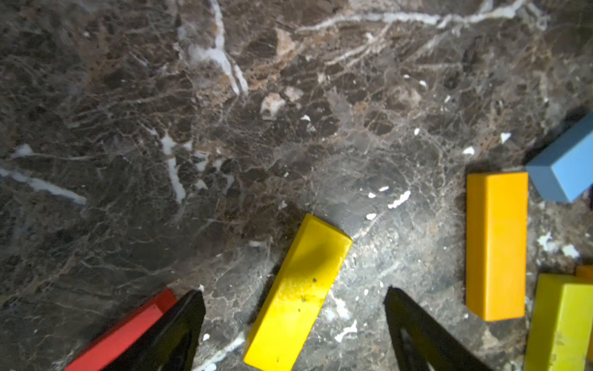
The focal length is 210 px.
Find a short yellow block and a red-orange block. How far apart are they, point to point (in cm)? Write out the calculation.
Short yellow block: pixel (298, 296), depth: about 11.7 cm
Red-orange block: pixel (128, 331), depth: about 11.3 cm
Gap across the image: about 9.4 cm
Depth gap = 11.7 - 11.3 = 0.4 cm
Distance = sqrt(gap across the image^2 + depth gap^2) = sqrt(9.4^2 + 0.4^2) = 9.4 cm
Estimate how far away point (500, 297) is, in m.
0.134
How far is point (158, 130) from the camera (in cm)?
12.1
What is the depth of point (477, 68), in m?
0.136
